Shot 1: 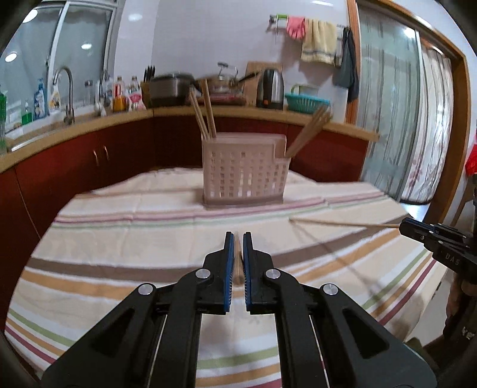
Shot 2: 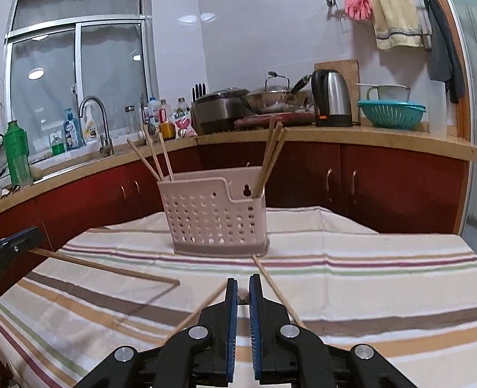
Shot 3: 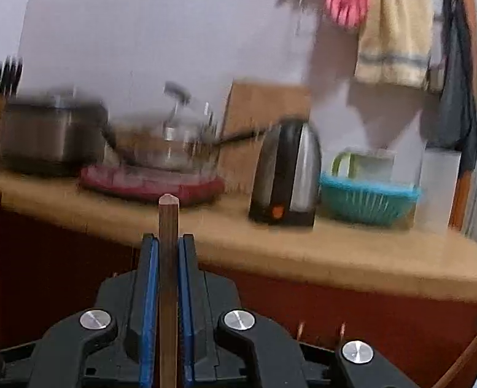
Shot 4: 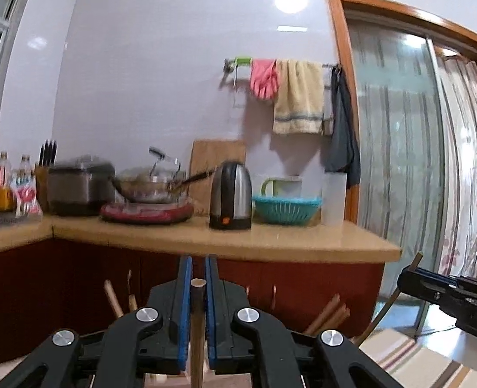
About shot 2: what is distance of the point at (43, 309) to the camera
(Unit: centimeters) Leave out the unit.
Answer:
29.5
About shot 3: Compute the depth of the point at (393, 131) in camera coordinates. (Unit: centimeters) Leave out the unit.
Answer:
110.2
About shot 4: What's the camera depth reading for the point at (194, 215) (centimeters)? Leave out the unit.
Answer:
115.3
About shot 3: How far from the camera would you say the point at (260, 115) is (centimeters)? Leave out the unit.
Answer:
114.5
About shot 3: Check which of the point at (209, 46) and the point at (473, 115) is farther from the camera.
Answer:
point at (209, 46)
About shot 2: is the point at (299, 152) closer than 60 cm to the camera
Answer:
No.
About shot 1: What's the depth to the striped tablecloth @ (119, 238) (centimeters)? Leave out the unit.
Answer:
27.4
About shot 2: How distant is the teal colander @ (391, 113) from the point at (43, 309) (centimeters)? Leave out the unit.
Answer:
115.6
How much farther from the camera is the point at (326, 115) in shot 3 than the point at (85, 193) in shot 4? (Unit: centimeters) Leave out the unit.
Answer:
21.4
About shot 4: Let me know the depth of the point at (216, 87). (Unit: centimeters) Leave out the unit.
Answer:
127.2
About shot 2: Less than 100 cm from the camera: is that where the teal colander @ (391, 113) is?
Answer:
Yes.
